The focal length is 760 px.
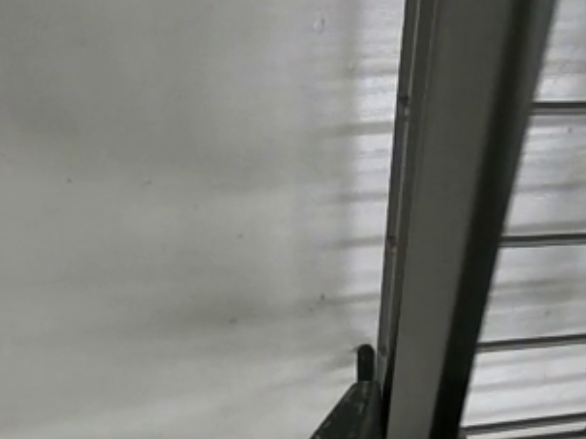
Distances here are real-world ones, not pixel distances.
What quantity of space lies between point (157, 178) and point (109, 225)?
0.016 meters

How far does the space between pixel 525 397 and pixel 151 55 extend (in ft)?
0.481

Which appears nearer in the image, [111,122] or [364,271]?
[111,122]

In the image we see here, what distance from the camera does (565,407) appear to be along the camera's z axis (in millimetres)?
229

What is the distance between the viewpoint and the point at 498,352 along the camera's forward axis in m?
0.210

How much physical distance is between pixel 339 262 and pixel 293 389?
4.5 centimetres

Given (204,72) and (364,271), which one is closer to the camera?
(204,72)

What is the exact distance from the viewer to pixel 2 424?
0.662 feet

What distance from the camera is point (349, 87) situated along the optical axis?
0.158 metres

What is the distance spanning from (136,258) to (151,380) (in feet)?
0.129

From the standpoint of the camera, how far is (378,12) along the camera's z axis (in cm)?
14.9

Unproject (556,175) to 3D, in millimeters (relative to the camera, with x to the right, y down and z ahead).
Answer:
(62, -11, 175)

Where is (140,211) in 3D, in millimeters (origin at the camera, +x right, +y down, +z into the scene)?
(-32, -1, 170)

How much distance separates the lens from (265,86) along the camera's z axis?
0.512 feet

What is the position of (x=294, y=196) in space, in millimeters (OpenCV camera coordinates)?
(1, -5, 171)

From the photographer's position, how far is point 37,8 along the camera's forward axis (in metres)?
0.144

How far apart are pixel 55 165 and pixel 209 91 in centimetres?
3.4

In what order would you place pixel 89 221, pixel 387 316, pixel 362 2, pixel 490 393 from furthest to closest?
pixel 490 393, pixel 387 316, pixel 89 221, pixel 362 2

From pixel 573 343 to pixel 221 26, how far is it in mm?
130

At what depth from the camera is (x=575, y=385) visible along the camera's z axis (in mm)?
222

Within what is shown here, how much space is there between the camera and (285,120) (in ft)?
0.528

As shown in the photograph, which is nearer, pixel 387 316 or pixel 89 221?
pixel 89 221

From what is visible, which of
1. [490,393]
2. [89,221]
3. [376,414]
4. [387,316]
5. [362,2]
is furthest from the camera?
[490,393]
